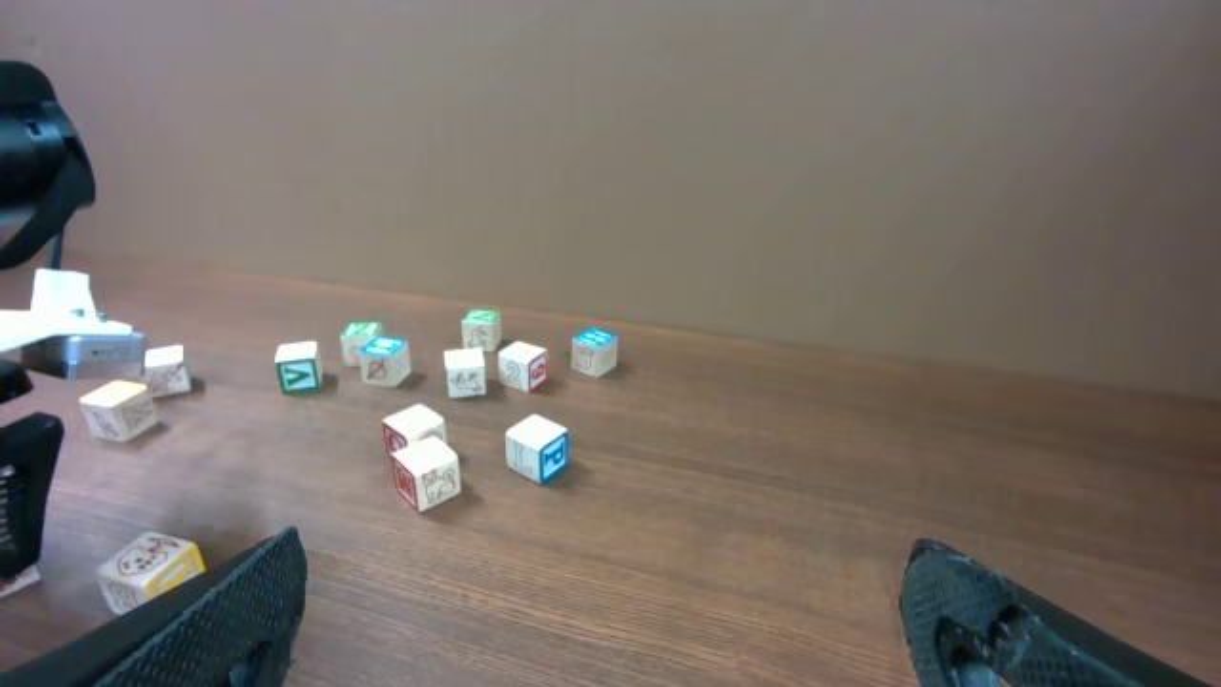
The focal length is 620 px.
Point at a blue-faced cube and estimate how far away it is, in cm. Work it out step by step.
Location: (537, 437)
Edges: (506, 433), (567, 463)
Apparent size = sqrt((567 - 506)^2 + (463 - 433)^2) = 68 px
Actual size: about 4.5 cm
Depth = focal length * actual size / apparent size = 620 * 4.5 / 68 = 41.0 cm
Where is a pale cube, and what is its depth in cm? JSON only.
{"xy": [159, 562], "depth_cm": 29.1}
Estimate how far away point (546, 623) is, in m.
0.306
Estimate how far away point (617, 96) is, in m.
0.564
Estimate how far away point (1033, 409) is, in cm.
50.8
